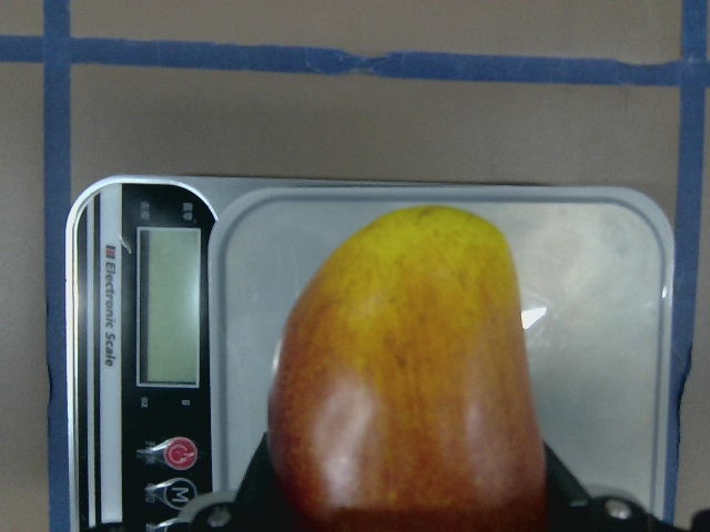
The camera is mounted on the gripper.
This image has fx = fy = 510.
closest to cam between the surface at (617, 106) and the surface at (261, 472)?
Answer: surface at (261, 472)
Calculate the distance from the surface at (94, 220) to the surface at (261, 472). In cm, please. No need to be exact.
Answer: 10
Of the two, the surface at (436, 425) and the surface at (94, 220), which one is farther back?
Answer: surface at (94, 220)
